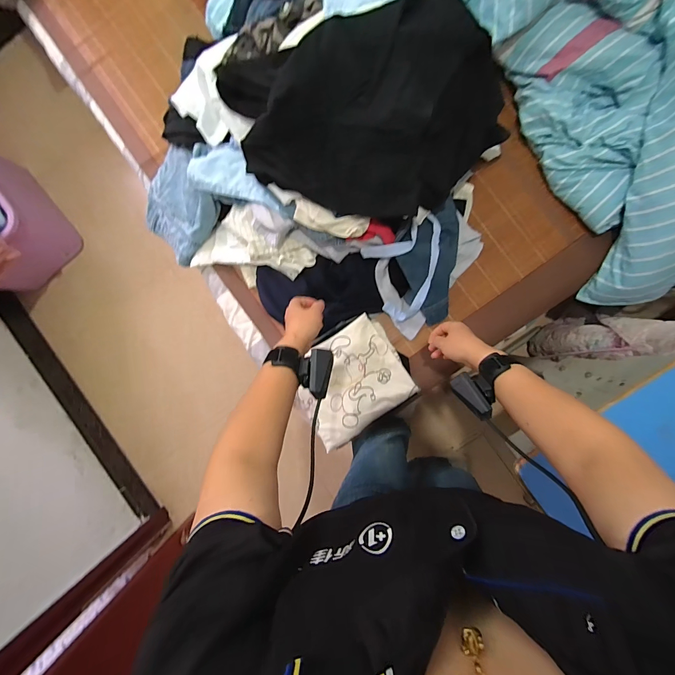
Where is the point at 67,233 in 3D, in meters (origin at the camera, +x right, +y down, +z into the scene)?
(-1.180, -0.453, 1.466)

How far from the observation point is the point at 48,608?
2.834 ft

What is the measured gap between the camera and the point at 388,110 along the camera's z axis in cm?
55.8

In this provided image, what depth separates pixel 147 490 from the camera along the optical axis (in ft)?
4.34

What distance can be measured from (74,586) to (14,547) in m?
0.20

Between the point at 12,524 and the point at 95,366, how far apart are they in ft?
2.02

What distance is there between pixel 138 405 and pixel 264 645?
1.44 m

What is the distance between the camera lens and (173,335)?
141.4 centimetres

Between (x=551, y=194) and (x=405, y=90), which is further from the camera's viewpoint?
(x=551, y=194)

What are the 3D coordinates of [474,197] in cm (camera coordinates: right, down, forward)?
(34.5, -35.2, 84.5)

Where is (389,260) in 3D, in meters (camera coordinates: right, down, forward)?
(0.122, -0.182, 0.794)

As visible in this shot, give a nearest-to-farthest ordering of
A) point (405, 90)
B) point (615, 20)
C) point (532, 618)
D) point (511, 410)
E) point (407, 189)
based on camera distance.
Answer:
point (532, 618) < point (511, 410) < point (405, 90) < point (407, 189) < point (615, 20)

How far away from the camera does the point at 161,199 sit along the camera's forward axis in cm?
83.9

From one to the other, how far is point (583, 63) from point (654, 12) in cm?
13.4

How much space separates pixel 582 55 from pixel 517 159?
204mm

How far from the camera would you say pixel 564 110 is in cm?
72.6

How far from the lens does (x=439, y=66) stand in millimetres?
559

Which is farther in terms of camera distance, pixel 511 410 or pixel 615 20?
pixel 615 20

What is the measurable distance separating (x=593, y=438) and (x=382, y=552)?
0.25 metres

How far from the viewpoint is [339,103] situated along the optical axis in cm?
57.0

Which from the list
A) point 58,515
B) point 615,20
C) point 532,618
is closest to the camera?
point 532,618

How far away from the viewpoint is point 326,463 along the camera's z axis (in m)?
1.27
